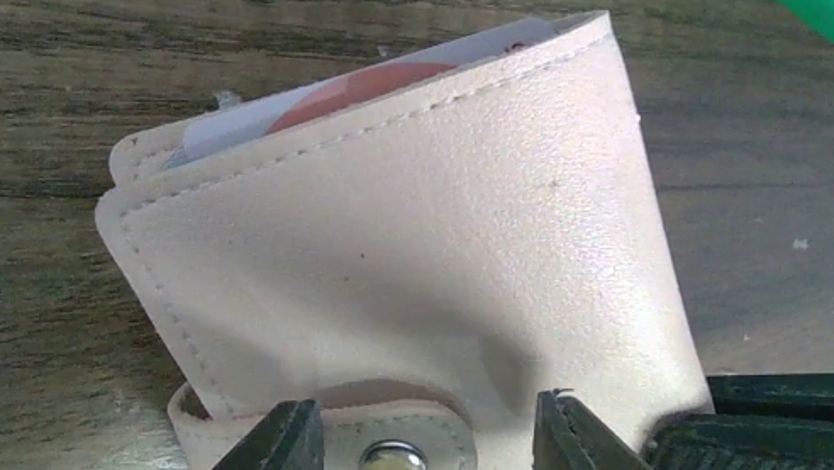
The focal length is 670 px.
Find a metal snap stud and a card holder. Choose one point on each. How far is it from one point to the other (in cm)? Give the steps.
Metal snap stud: at (394, 467), depth ≈ 9.6 cm
Card holder: at (428, 255), depth ≈ 9.2 cm
Gap in the image plane ≈ 3.2 cm
Depth gap = 9.6 - 9.2 = 0.4 cm
Straight-line distance = sqrt(gap in the image plane^2 + depth gap^2) = sqrt(3.2^2 + 0.4^2) = 3.2 cm
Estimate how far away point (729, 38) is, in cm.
19.2
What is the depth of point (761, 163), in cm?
20.4
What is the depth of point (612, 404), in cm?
10.1
